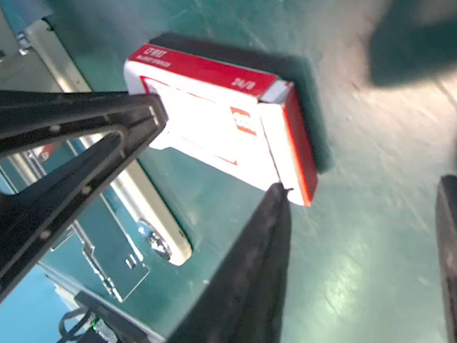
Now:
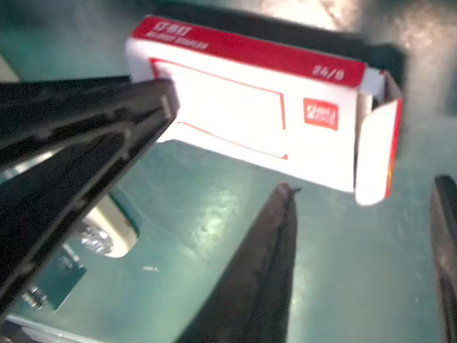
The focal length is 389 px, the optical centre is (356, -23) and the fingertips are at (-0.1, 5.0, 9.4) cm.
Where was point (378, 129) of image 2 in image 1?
[277, 133]
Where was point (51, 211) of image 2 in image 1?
[66, 193]
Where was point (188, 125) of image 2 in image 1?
[177, 135]
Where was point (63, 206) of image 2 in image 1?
[73, 189]
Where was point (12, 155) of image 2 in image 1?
[32, 139]
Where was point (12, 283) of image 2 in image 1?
[32, 242]
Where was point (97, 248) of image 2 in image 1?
[160, 254]
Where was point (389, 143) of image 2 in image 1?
[289, 146]
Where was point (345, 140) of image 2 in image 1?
[263, 145]
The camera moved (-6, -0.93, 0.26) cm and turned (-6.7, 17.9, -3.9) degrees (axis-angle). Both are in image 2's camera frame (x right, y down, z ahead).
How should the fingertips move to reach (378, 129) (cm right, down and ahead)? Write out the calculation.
Match in image 1: (277, 133)
Lens distortion: small
Corrected for the turn = (277, 133) rotated by (6.7, -17.9, 3.9) degrees = (133, 87)
Disparity in x = 133 - 378 = -245 px
Pixels from centre = 133 - 356 = -223 px
Depth = (focal length * move right - pixels from centre * move ahead) / disparity = (389 * (-6) - (-223) * 0.26) / (-245) = (-2334 - (-57.98)) / (-245) = -2276.02 / (-245) = 9.3 cm
Right of the camera: about 0.5 cm
Down from the camera: about 3.4 cm
From the fingertips = (right, down, depth) - fingertips = (0.5, 3.4, 9.3) - (-0.1, 5.0, 9.4) = (0.6, -1.6, -0.1) cm
Between the fingers? maybe
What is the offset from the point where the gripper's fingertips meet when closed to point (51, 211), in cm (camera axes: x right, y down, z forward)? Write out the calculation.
Match in image 1: (66, 193)
Lens distortion: small
Corrected for the turn = (66, 193) rotated by (6.7, -17.9, 3.9) degrees = (-177, 173)
Disparity in x = -177 - 51 = -228 px
Pixels from centre = -177 - 356 = -533 px
Depth = (focal length * move right - pixels from centre * move ahead) / disparity = (389 * (-6) - (-533) * 0.26) / (-228) = (-2334 - (-138.58)) / (-228) = -2195.42 / (-228) = 9.6 cm
Right of the camera: about -7.6 cm
Down from the camera: about 5.4 cm
From the fingertips = (right, down, depth) - fingertips = (-7.6, 5.4, 9.6) - (-0.1, 5.0, 9.4) = (-7.5, 0.4, 0.2) cm
Between the fingers? no
